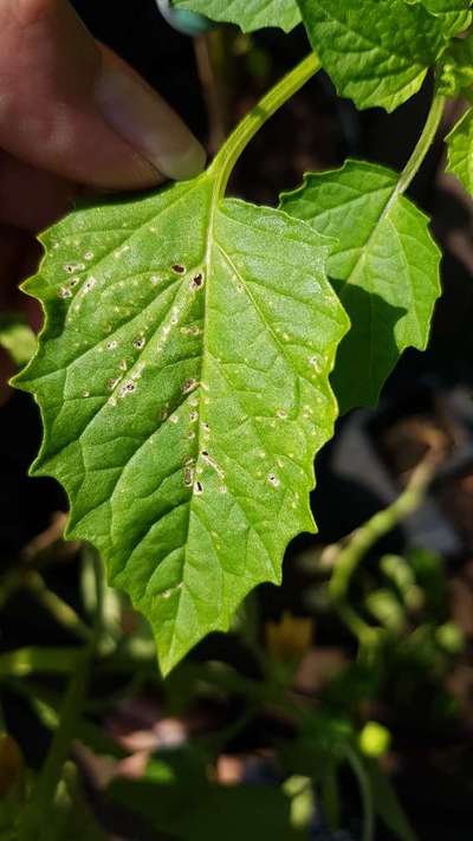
In this picture, how far from the camera is the leaf petiole seen at (260,118)?
The estimated depth of the leaf petiole seen at (260,118) from the camera is 7.6 inches.

Measure the straight-line distance from the leaf petiole seen at (260,118) to the spot at (79,408).
The real-world distance between the leaf petiole seen at (260,118) and the spot at (79,408) is approximately 1.6 inches.

Along the viewing direction, how far away is the spot at (62,301)?
Judging by eye, the spot at (62,301) is 7.5 inches from the camera.

Quick one: depth of the spot at (79,408)?
The spot at (79,408) sits 7.4 inches from the camera.

How far does the camera sit from the spot at (286,498)?
The z-distance from the camera to the spot at (286,498) is 7.4 inches.

i need the depth for the spot at (358,252)
From where the picture was taken, the spot at (358,252) is about 7.8 inches away.

